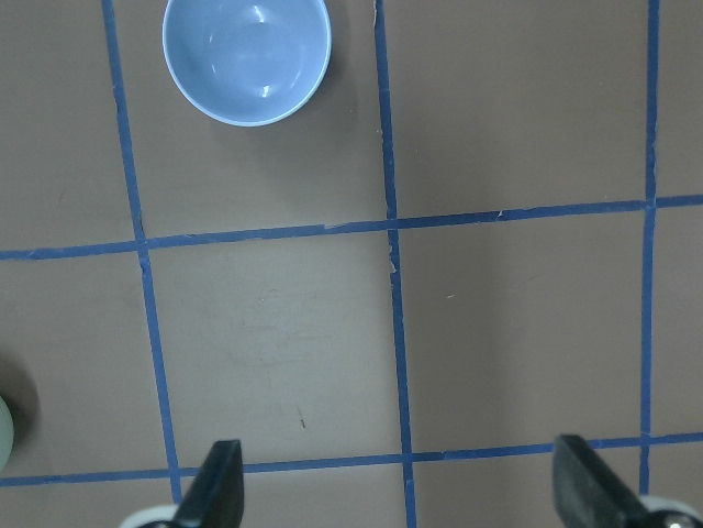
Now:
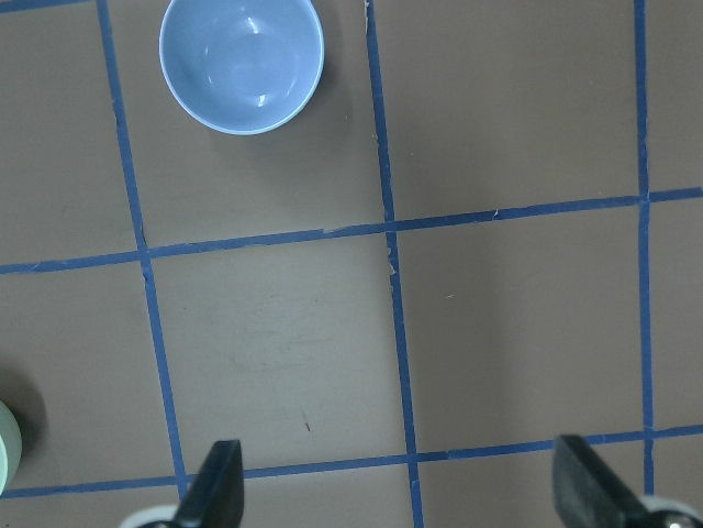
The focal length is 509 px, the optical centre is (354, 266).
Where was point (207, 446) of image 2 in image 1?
[203, 442]
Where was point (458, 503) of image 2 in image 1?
[452, 504]
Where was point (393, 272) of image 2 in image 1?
[394, 270]
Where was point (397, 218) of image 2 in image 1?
[399, 216]
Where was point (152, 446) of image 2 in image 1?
[145, 438]
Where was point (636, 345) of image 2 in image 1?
[636, 351]
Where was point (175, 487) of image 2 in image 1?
[168, 480]
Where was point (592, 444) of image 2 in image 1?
[591, 447]
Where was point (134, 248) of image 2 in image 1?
[132, 237]
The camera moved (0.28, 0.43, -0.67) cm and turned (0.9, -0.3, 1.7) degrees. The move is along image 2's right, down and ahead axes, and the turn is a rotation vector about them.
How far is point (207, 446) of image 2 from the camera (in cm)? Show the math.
Same point in image 1: (203, 442)
Lens distortion: small
Corrected for the turn = (203, 442) rotated by (-0.9, 0.3, -1.7) degrees = (210, 455)
Shift in y = 455 − 446 = 9 px, too small to triangulate
Depth ≈ 52.5 cm
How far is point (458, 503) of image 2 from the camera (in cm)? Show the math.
Same point in image 1: (452, 504)
Lens distortion: small
Corrected for the turn = (452, 504) rotated by (-0.9, 0.3, -1.7) degrees = (463, 511)
Shift in y = 511 − 503 = 8 px, too small to triangulate
Depth ≈ 53.0 cm
